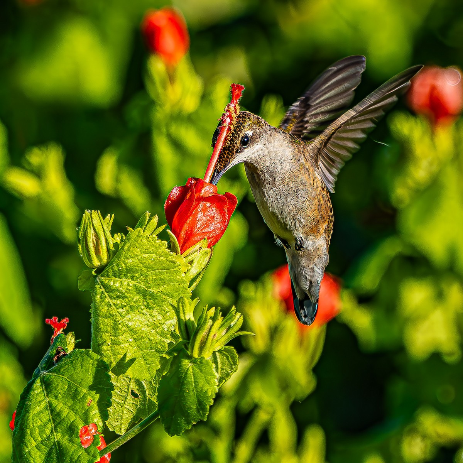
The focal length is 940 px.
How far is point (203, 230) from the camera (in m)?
0.332
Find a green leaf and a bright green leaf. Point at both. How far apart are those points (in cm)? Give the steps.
Green leaf: at (136, 305), depth ≈ 30.6 cm
Bright green leaf: at (186, 392), depth ≈ 29.3 cm
Difference in the image plane ≈ 3.1 cm
Depth difference = 30.6 − 29.3 = 1.3 cm
Total distance = √(difference in the image plane² + depth difference²) = √(3.1² + 1.3²) = 3.4 cm
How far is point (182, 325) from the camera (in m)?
0.302
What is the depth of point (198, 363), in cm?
30.0
